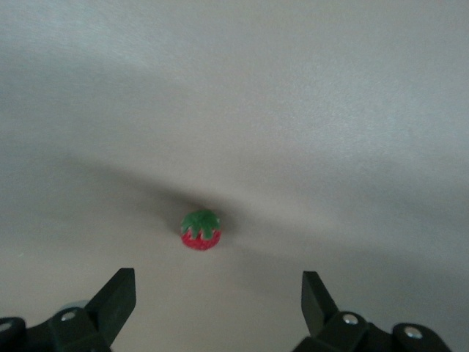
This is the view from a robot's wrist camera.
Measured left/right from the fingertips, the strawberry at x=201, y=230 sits 1.5 centimetres left.
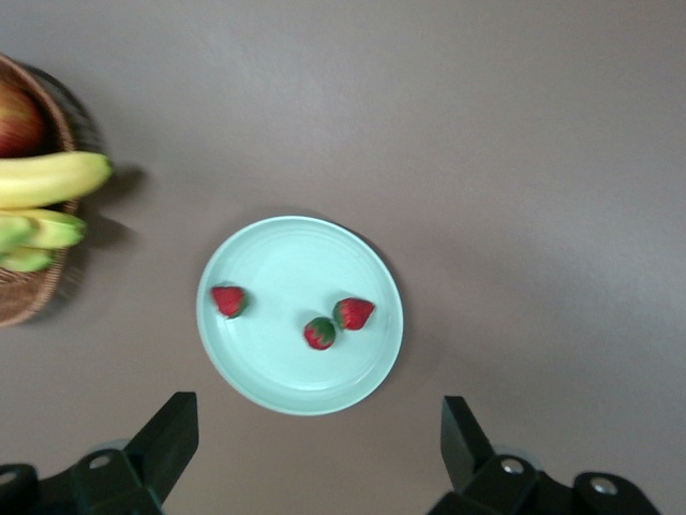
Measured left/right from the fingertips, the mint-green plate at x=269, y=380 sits 7.0 centimetres left.
